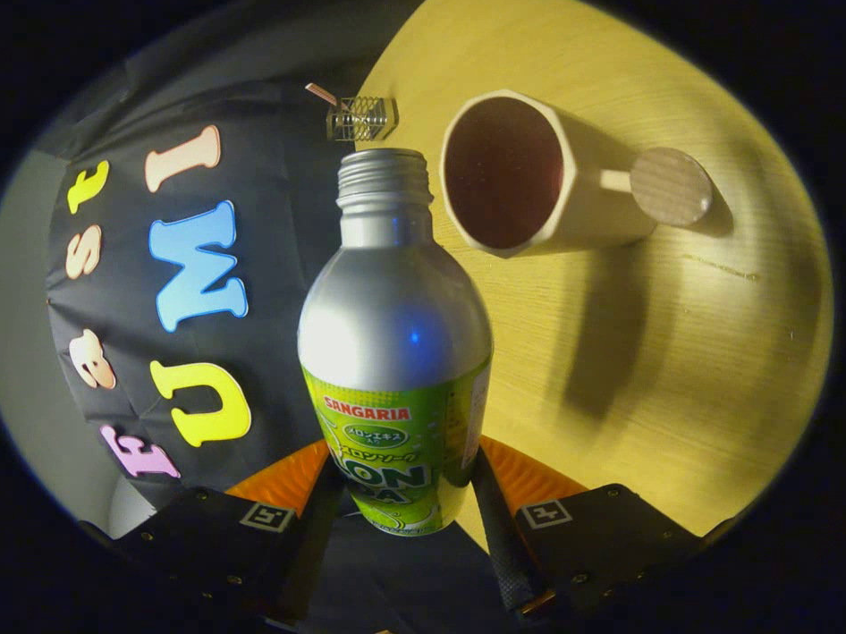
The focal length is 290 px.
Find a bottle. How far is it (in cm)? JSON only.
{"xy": [393, 317], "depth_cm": 7.4}
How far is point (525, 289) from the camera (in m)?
0.24
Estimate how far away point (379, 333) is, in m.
0.07
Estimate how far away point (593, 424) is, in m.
0.19
